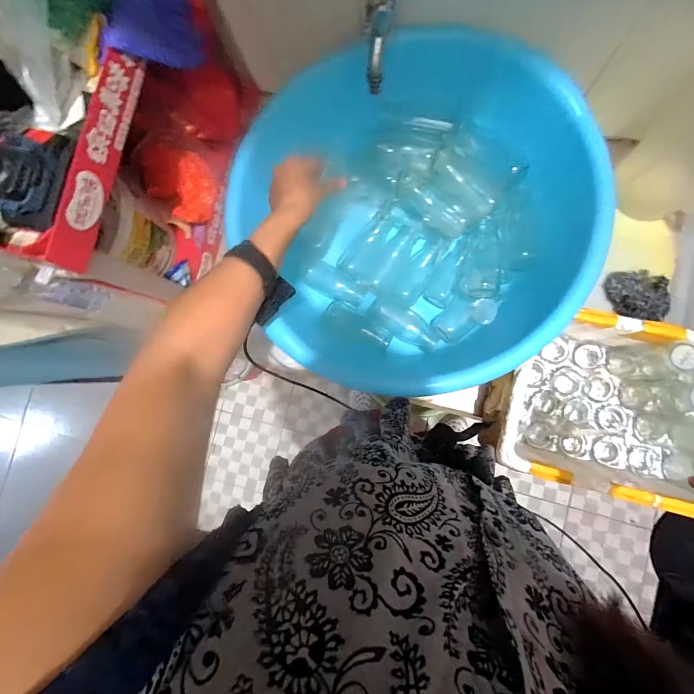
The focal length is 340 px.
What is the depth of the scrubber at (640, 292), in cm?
61.7
